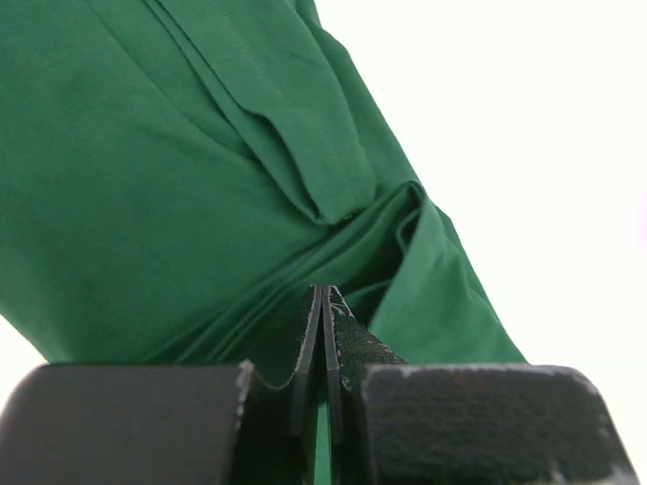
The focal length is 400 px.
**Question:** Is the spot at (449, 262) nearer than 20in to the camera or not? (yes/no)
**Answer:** yes

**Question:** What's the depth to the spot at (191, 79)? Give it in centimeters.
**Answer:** 16.5cm

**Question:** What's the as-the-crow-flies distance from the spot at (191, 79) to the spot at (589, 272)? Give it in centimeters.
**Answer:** 24.6cm

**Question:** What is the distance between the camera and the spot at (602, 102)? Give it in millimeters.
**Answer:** 244mm

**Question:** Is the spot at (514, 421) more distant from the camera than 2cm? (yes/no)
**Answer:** yes

